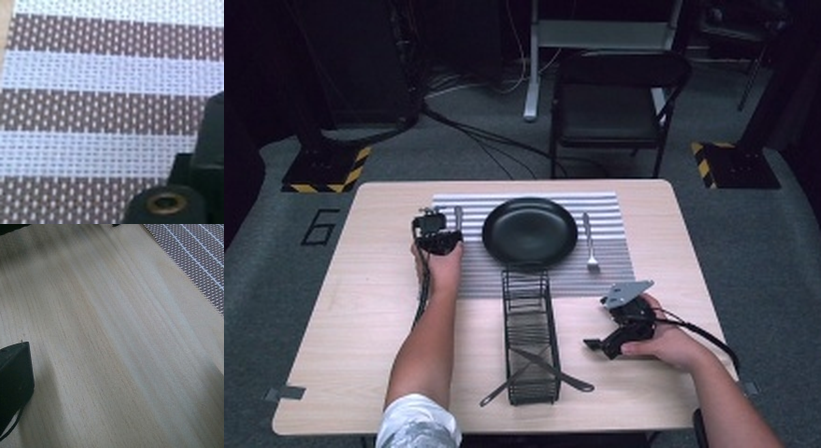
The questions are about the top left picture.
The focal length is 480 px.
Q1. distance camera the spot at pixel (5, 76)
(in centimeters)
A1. 13.2 cm

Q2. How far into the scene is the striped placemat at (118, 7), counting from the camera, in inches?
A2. 5.5 in

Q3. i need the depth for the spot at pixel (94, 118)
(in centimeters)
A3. 12.5 cm

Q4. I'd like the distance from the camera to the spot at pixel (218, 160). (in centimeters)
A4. 7.3 cm

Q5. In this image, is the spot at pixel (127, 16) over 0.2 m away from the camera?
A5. no

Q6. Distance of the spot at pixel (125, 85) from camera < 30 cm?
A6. yes

